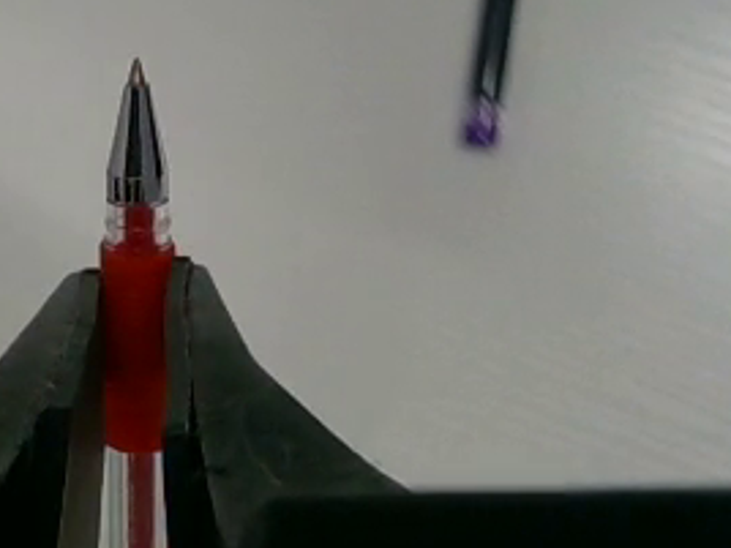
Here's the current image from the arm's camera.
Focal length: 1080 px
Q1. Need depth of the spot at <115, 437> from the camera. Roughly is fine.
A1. about 6 inches

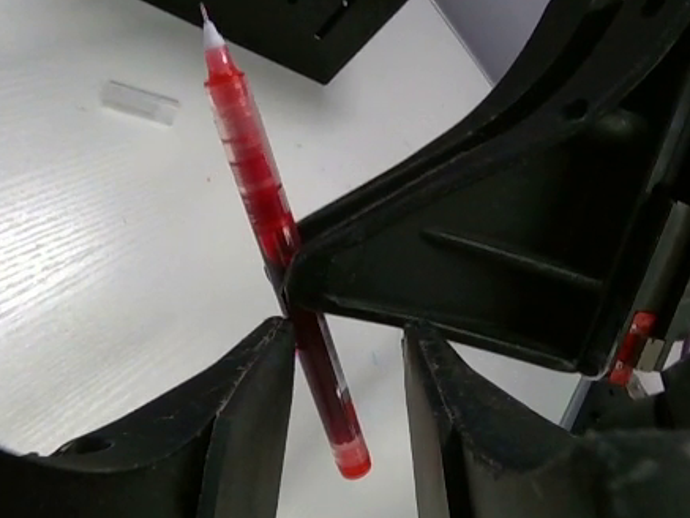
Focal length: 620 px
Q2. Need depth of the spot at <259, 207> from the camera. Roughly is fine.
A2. about 5 inches

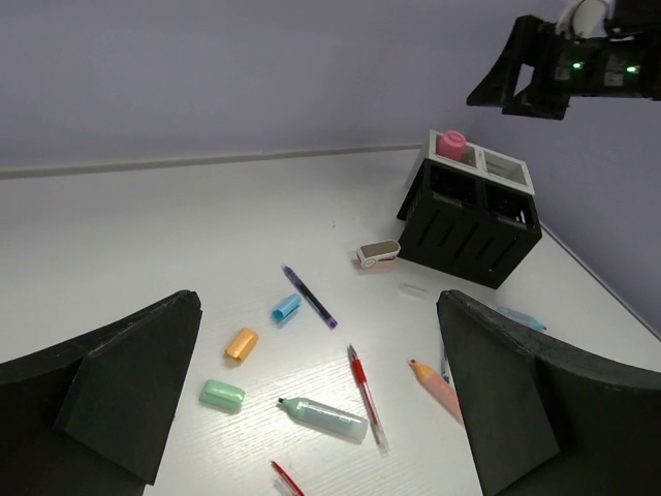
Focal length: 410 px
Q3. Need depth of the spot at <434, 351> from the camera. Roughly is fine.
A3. about 22 inches

